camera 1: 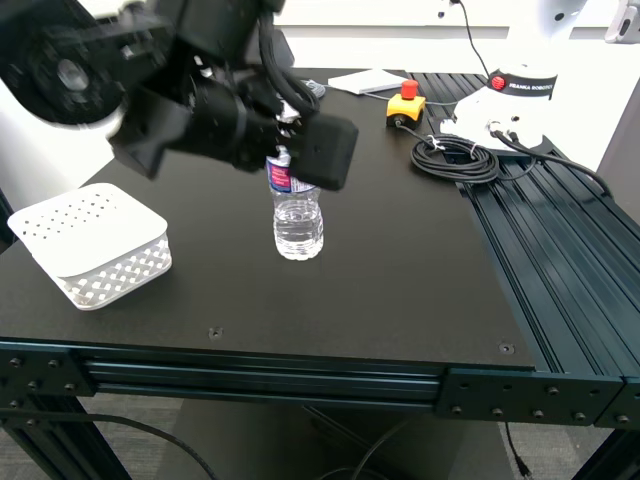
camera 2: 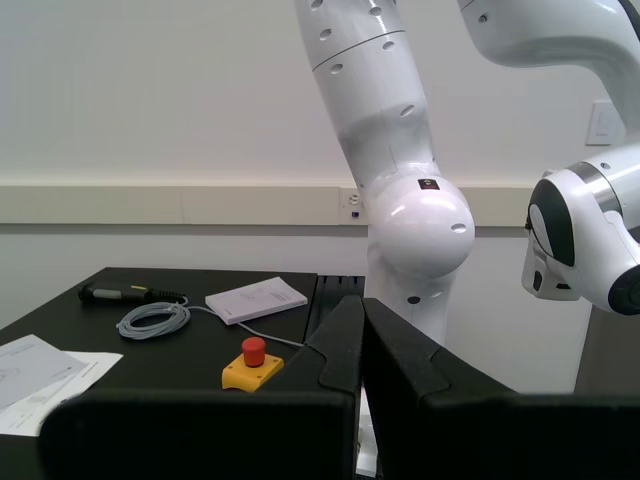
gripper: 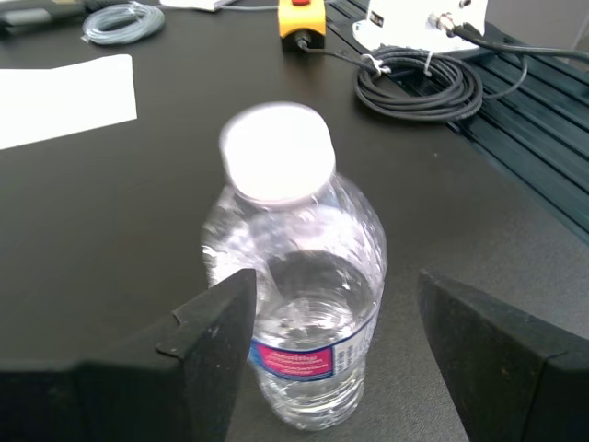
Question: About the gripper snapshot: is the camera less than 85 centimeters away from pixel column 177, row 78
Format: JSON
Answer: {"value": true}

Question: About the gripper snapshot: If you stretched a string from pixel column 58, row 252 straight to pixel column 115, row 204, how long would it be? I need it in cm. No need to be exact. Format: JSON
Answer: {"value_cm": 7}

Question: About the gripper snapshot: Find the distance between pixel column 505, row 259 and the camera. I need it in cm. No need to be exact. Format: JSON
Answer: {"value_cm": 29}

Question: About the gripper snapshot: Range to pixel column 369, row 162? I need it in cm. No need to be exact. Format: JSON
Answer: {"value_cm": 38}

